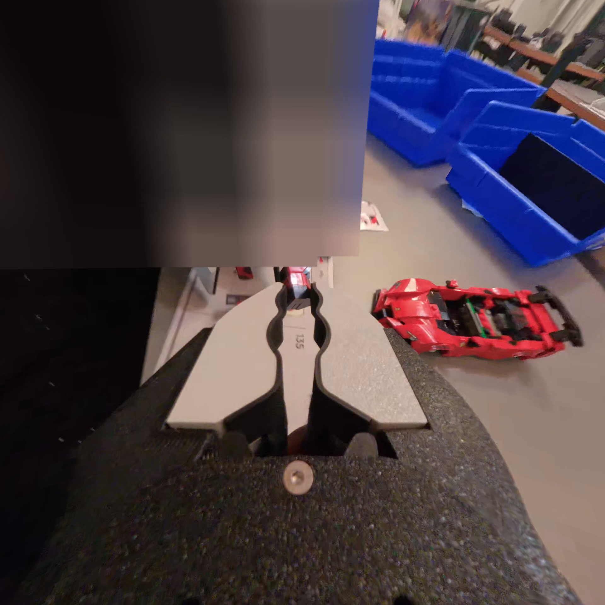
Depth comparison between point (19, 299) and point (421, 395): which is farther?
The farther one is point (19, 299).

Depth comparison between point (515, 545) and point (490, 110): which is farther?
The farther one is point (490, 110).

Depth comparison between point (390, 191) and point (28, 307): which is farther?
The farther one is point (390, 191).

